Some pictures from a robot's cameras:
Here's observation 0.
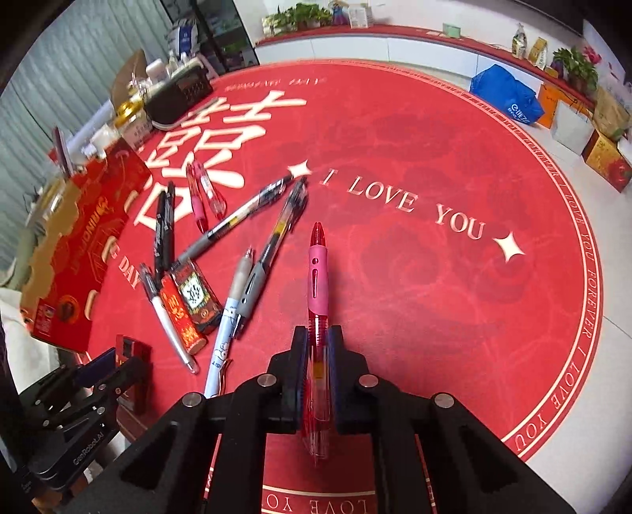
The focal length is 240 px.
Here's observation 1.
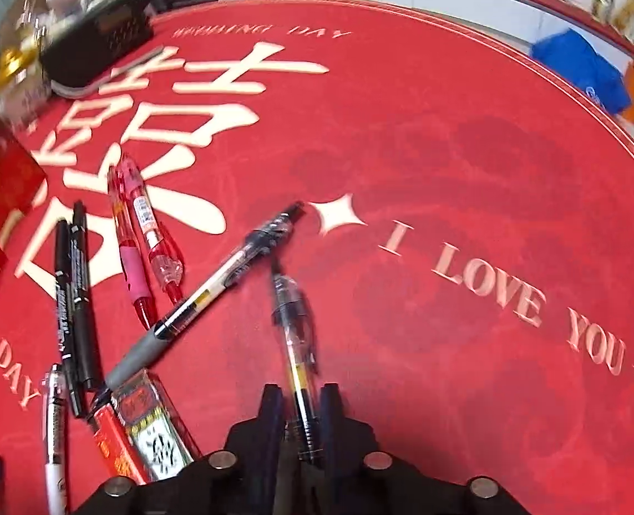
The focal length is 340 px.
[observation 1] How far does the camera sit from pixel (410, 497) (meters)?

0.057

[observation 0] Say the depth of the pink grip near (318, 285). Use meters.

0.125

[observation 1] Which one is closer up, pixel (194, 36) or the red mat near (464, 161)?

red mat near (464, 161)

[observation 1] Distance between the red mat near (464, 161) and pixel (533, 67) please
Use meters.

0.200

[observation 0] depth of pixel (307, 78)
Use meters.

0.323

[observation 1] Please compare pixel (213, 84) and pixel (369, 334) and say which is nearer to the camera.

pixel (369, 334)

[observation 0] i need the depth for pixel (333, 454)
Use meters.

0.115

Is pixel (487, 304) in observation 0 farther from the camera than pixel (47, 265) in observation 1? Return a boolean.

false

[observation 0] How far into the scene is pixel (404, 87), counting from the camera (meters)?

0.262

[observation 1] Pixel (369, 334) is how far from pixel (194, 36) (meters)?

0.406

